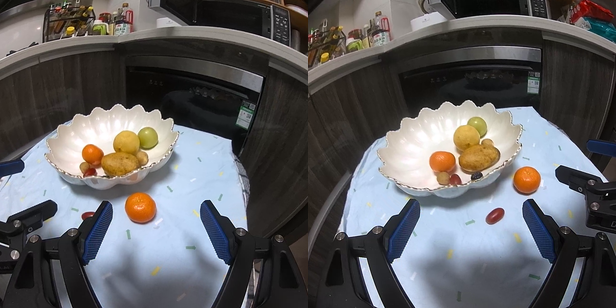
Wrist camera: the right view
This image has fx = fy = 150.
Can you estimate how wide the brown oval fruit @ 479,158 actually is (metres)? 0.05 metres
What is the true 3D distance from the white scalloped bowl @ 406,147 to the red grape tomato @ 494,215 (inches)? 10 inches
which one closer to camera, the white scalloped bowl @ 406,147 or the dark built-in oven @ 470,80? The white scalloped bowl
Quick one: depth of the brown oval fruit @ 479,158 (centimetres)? 25 centimetres
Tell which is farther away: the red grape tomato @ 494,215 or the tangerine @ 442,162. The tangerine
